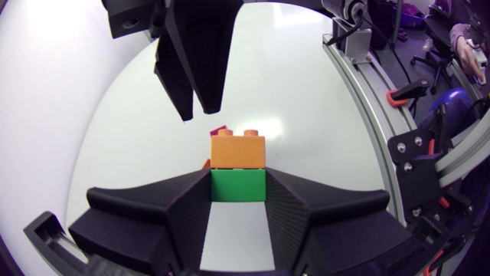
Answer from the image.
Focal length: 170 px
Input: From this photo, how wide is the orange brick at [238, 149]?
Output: That'd be about 2 centimeters.
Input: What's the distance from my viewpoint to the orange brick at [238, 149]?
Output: Looks like 10 centimeters.
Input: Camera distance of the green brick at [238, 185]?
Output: I'd estimate 10 centimeters.
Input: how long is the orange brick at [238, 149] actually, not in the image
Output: I make the orange brick at [238, 149] about 3 centimeters.
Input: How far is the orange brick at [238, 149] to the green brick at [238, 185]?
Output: About 2 centimeters, straight-line.
